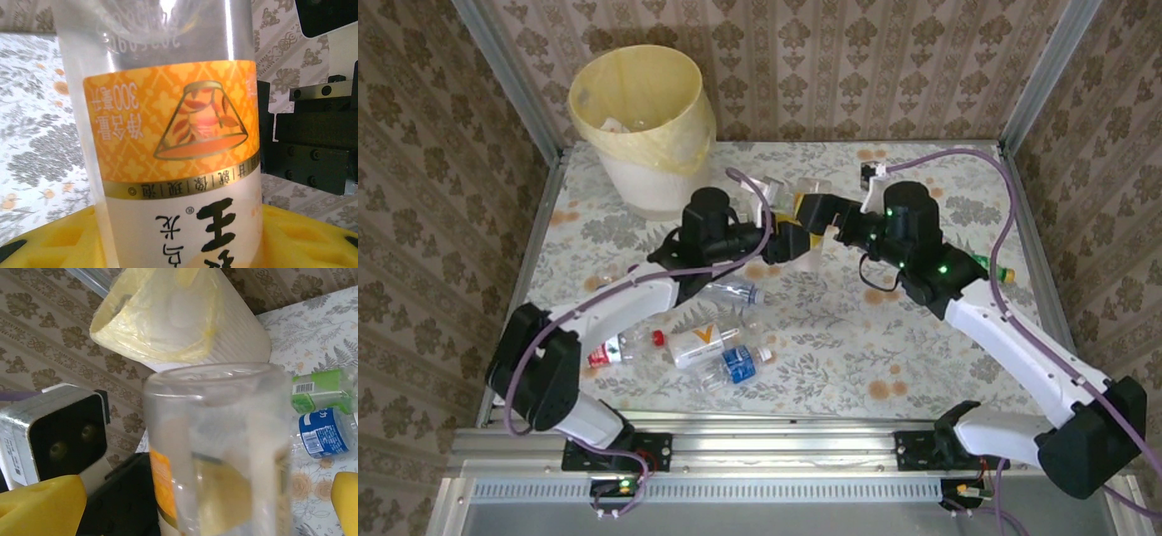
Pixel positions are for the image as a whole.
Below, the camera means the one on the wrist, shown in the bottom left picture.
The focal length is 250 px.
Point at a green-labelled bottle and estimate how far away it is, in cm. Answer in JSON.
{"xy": [322, 391], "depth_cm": 35.1}
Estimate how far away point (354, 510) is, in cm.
8.1
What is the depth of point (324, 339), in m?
0.465
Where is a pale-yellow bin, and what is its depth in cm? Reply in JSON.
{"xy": [172, 309], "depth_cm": 36.5}
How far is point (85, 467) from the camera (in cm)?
13.6
